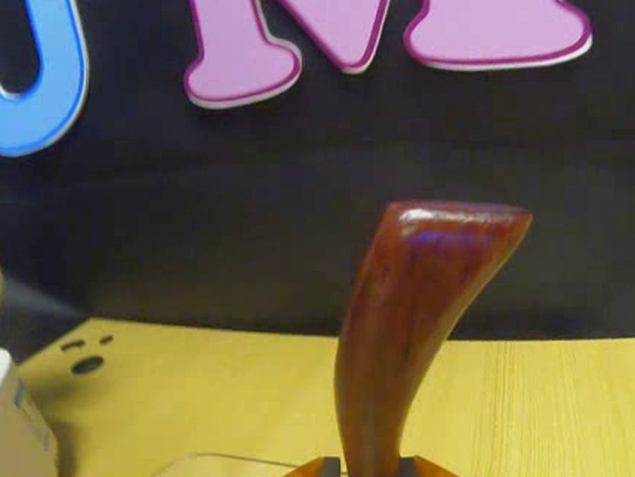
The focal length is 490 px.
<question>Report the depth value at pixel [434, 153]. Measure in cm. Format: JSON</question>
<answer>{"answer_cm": 40.0}</answer>
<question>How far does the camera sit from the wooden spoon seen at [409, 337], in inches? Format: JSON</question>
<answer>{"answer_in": 3.6}</answer>
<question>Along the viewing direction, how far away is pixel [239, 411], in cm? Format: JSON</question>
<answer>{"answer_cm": 45.7}</answer>
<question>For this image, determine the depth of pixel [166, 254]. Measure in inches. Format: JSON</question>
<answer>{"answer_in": 22.3}</answer>
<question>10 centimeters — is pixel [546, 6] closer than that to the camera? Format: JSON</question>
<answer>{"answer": false}</answer>
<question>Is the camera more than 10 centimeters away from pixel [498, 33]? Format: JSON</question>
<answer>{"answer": true}</answer>
